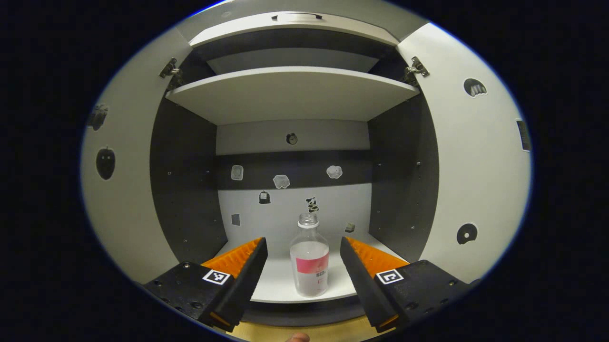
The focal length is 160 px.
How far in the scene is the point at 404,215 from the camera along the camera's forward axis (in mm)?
288

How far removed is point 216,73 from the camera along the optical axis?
31.1 centimetres

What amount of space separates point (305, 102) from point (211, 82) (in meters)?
0.211

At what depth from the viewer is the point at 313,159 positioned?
0.436 m

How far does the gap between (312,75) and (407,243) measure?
1.435 feet

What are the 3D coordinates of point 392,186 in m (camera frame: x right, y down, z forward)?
(0.229, 0.040, 0.346)

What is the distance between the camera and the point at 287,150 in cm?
43.1

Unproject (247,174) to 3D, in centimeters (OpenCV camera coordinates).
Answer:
(-16.6, 0.2, 42.4)

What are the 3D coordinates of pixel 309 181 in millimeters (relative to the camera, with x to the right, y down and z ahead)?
(18, 27, 438)

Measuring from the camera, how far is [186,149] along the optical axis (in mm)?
258

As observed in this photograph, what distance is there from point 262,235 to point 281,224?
0.263 ft

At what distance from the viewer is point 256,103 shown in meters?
0.296

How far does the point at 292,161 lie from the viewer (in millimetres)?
432

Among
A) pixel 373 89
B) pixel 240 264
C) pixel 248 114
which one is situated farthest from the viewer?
pixel 248 114

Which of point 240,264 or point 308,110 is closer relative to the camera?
point 240,264

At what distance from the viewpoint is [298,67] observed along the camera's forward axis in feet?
0.616

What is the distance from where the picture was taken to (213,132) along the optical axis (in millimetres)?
390

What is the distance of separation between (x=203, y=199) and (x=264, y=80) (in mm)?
344

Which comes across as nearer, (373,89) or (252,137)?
(373,89)

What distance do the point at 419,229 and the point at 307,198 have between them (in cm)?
31.7

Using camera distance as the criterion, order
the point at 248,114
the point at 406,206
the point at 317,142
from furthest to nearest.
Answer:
the point at 317,142 > the point at 248,114 > the point at 406,206

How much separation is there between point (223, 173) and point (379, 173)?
0.465m

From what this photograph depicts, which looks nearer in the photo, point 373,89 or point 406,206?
point 373,89
